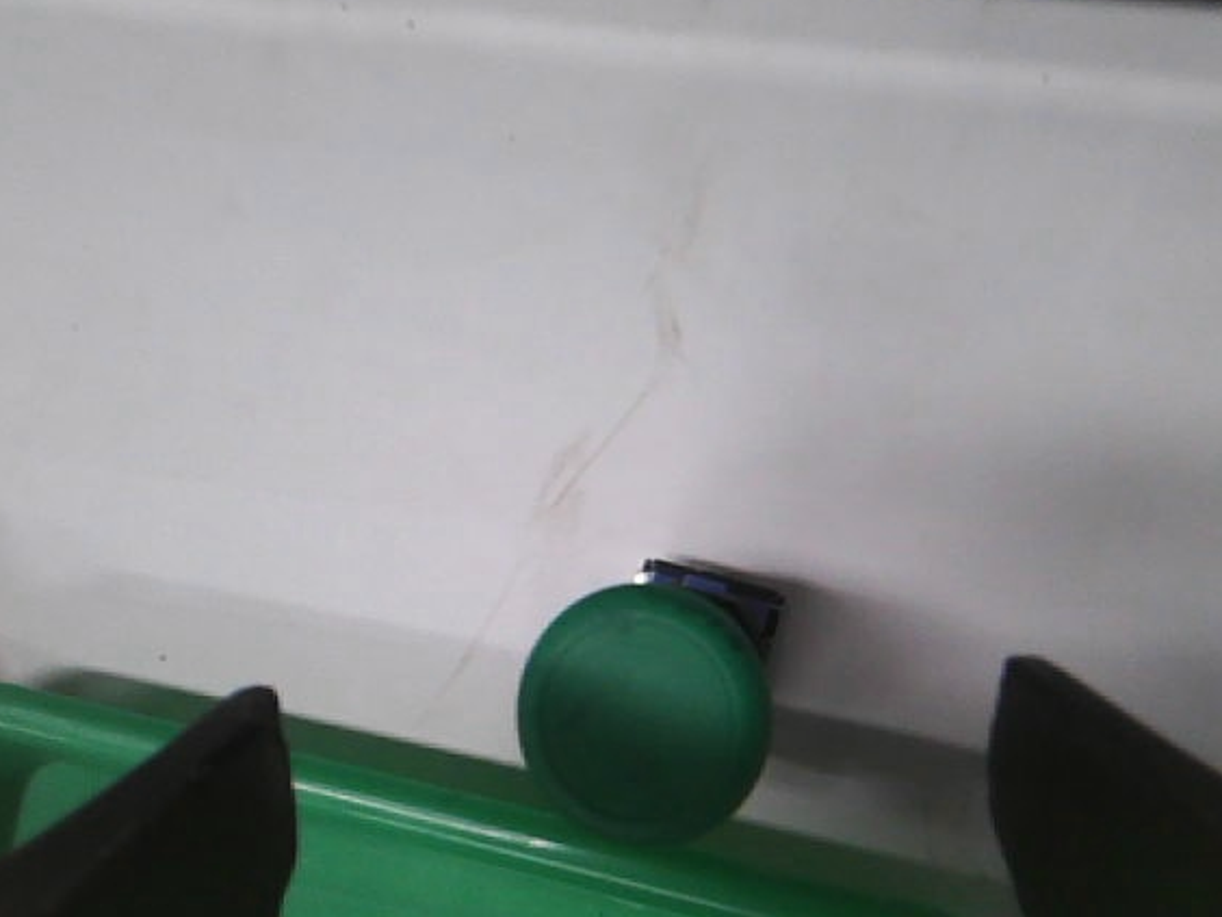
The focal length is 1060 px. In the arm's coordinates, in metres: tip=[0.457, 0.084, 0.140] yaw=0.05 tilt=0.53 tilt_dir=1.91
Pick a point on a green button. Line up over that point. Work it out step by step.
Green button: at (644, 709)
Going straight down, the gripper lands at: (703, 719)
Gap right in the image ≈ -0.009 m
Gap up in the image ≈ 0.001 m
Image right, in the arm's axes = (cos(yaw), sin(yaw)) = (cos(0.05), sin(0.05)) = (0.999, 0.050)
Image up, in the arm's axes = (-sin(yaw), cos(yaw)) = (-0.050, 0.999)
Move = gap right × image right + gap up × image up = -0.009 × (0.999, 0.050) + 0.001 × (-0.050, 0.999) = (-0.009, 0.001) m
New position = tip + move = (0.457, 0.084) + (-0.009, 0.001) = (0.448, 0.085) m
Distance to move = √((-0.009)² + 0.001²) = 0.009 m
Lined up before the move (within 0.02 m)? 0.009 < 0.02, so yes
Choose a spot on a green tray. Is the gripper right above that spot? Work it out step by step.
Green tray: at (443, 889)
Going straight down, the gripper lands at: (703, 719)
Gap right in the image ≈ -0.068 m
Gap up in the image ≈ -0.044 m
Image right, in the arm's axes = (cos(yaw), sin(yaw)) = (cos(0.05), sin(0.05)) = (0.999, 0.050)
Image up, in the arm's axes = (-sin(yaw), cos(yaw)) = (-0.050, 0.999)
Move = gap right × image right + gap up × image up = -0.068 × (0.999, 0.050) + (-0.044) × (-0.050, 0.999) = (-0.066, -0.047) m
New position = tip + move = (0.457, 0.084) + (-0.066, -0.047) = (0.391, 0.037) m
Distance to move = √((-0.066)² + (-0.047)²) = 0.081 m
Lined up (within 0.02 m)? 0.081 ≥ 0.02, so no
